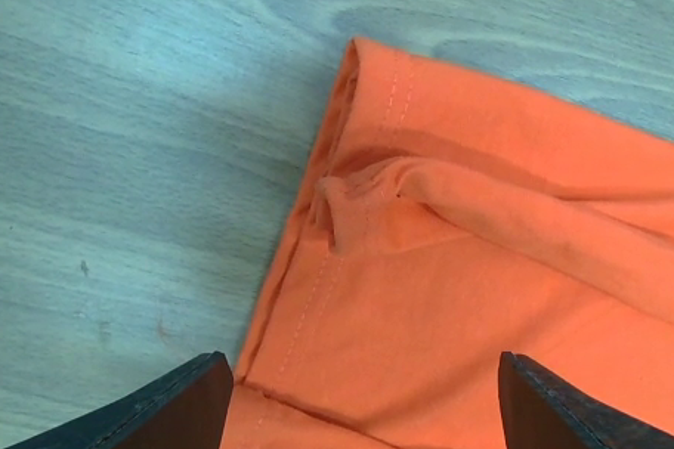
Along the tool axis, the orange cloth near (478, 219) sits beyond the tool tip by 3.1 in.
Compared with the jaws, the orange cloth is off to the right.
